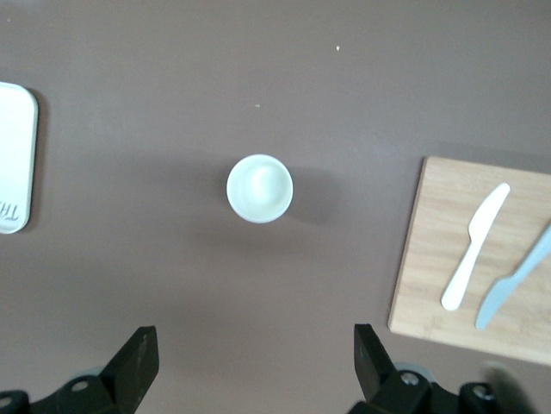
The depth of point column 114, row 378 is 0.113 m.
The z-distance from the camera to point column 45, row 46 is 0.474 m.
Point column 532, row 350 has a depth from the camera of 0.430 m.
